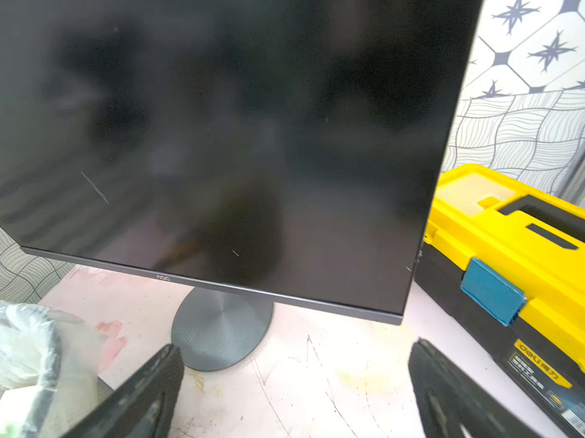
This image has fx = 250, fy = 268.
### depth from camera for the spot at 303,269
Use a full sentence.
The spot at 303,269 has a depth from the camera of 25.3cm.

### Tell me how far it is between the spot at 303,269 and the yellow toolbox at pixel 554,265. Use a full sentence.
The Euclidean distance from the spot at 303,269 to the yellow toolbox at pixel 554,265 measures 27.6cm.

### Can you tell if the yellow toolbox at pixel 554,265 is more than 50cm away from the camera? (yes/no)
No

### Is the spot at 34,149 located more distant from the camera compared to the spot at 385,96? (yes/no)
Yes

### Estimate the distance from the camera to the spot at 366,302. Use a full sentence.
From the lens, the spot at 366,302 is about 25.8cm away.

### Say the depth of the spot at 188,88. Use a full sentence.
The distance from the camera to the spot at 188,88 is 17.0cm.

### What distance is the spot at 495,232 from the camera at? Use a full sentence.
Measured from the camera, the spot at 495,232 is 31.3cm away.

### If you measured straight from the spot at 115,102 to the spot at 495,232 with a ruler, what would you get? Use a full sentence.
The distance from the spot at 115,102 to the spot at 495,232 is 43.0cm.

